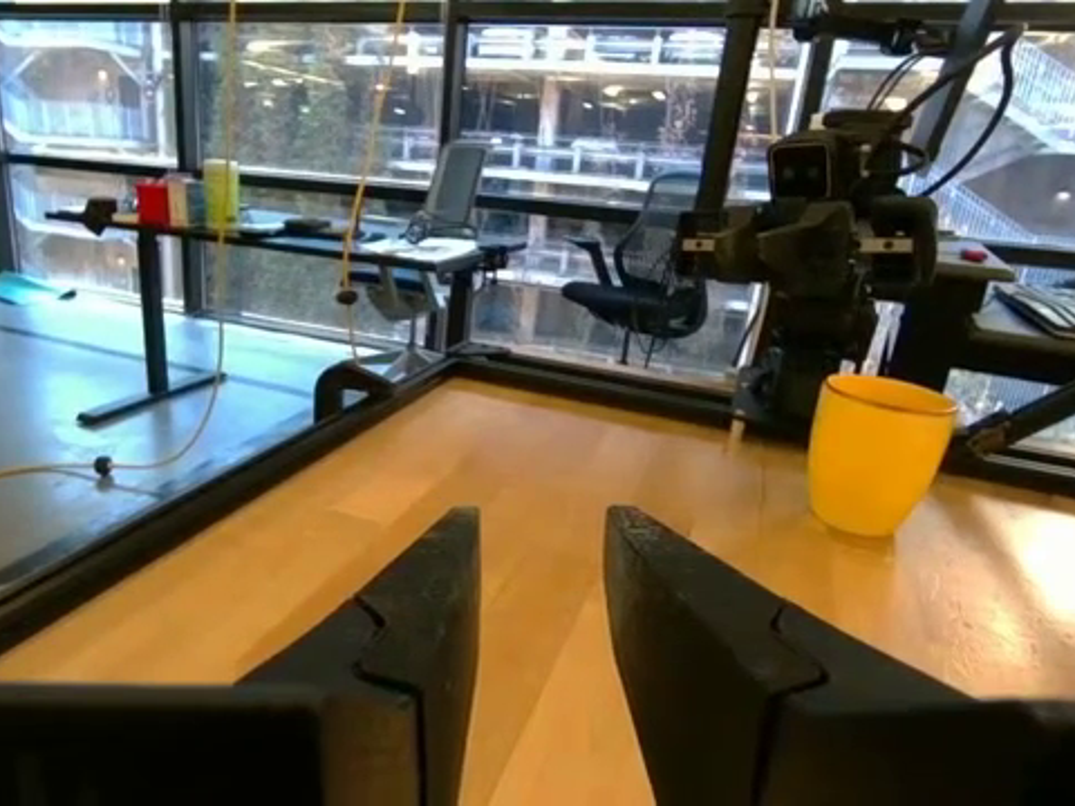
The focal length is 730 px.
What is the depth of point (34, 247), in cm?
425.5
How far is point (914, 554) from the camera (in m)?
0.516
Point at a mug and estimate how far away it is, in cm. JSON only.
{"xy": [879, 453], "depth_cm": 50.2}
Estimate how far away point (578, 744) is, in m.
0.325
